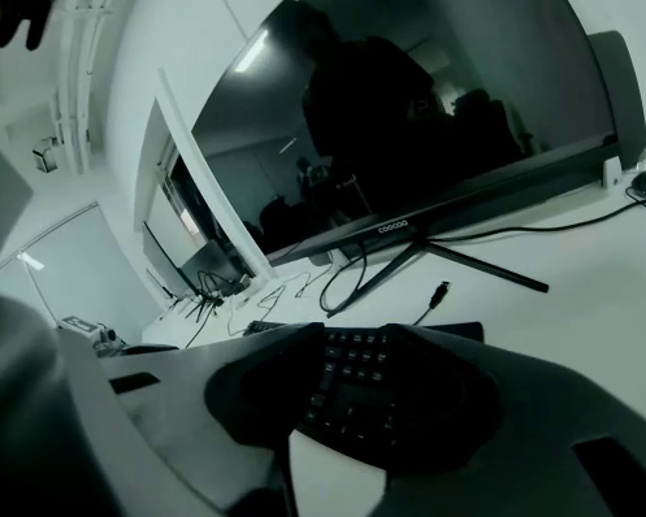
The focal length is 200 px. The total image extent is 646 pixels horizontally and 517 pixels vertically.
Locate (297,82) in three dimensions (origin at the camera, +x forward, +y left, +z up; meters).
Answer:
(0.198, 0.042, 0.225)

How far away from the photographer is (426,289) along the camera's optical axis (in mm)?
268

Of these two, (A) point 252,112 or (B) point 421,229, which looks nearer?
(A) point 252,112

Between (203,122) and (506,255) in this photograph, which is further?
(203,122)

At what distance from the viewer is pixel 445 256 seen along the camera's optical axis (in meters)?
0.275

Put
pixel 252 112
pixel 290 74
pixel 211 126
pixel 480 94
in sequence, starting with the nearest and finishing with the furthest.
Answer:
pixel 480 94 → pixel 290 74 → pixel 252 112 → pixel 211 126

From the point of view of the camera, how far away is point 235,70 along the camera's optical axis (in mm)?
224

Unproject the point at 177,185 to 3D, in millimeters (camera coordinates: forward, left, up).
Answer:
(1344, 1167, 536)

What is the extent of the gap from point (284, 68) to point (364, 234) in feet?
0.860

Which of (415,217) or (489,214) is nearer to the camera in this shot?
(415,217)

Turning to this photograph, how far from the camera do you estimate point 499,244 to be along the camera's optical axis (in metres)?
0.229

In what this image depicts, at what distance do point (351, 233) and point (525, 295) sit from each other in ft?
0.804

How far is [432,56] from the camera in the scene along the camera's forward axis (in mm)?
115

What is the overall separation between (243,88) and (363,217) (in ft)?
0.914

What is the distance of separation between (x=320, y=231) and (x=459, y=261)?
0.226m

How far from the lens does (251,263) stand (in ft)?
2.818

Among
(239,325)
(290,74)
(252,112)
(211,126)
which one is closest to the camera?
(290,74)

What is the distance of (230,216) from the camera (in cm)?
79.1

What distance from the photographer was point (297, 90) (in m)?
0.205

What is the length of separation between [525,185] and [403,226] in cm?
15.7

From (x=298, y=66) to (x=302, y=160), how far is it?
12.8 cm

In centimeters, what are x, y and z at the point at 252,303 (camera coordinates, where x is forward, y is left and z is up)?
(66.4, 23.8, -15.3)

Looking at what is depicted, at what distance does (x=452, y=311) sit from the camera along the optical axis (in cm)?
21.1
